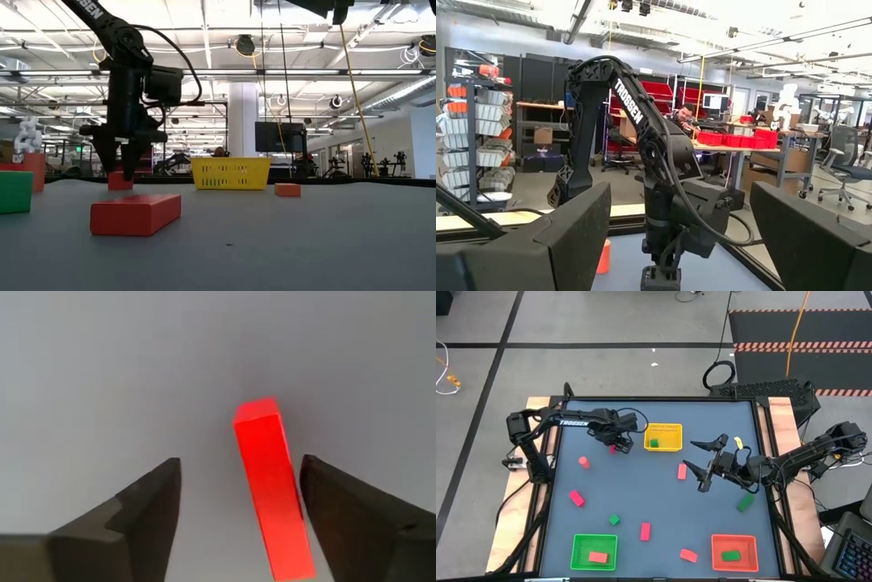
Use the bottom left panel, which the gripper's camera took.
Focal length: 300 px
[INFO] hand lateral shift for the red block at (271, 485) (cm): 0.9 right
